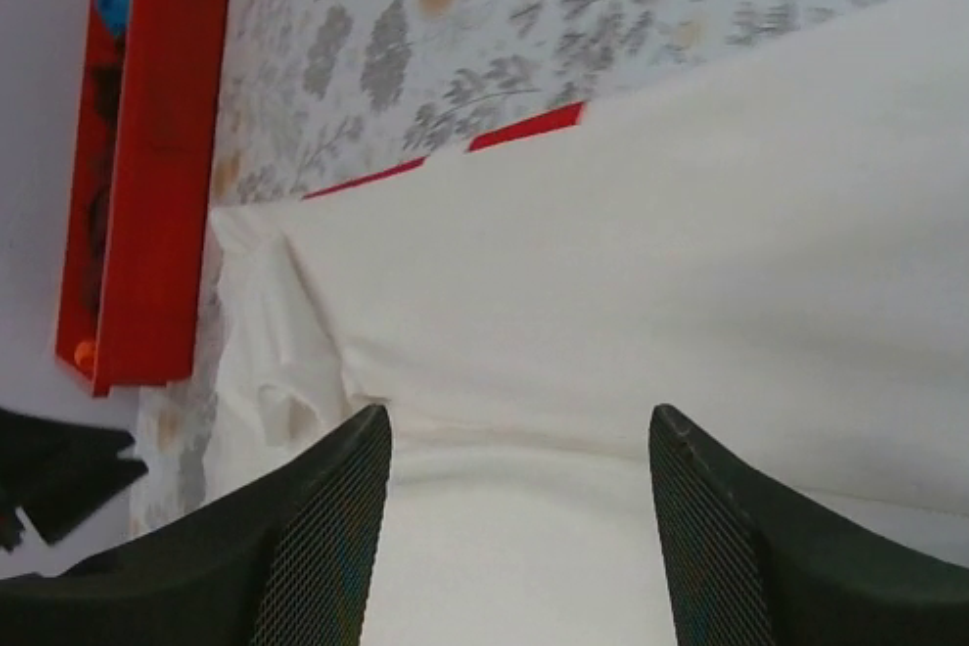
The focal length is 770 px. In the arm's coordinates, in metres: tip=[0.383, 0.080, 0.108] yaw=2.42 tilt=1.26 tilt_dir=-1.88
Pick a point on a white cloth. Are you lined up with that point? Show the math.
White cloth: at (858, 243)
Spot straight below the gripper: (788, 433)
Gap right in the image ≈ 0.024 m
Gap up in the image ≈ 0.047 m
Image right, in the arm's axes = (cos(yaw), sin(yaw)) = (cos(2.42), sin(2.42)) = (-0.751, 0.661)
Image up, in the arm's axes = (-sin(yaw), cos(yaw)) = (-0.661, -0.751)
Move = gap right · image right + gap up · image up = 0.024 · (-0.751, 0.661) + 0.047 · (-0.661, -0.751) = (-0.049, -0.019) m
New position = tip + move = (0.383, 0.080) + (-0.049, -0.019) = (0.334, 0.061) m
Distance to move = √((-0.049)² + (-0.019)²) = 0.053 m
Lined up (within 0.02 m)? 0.053 ≥ 0.02, so no
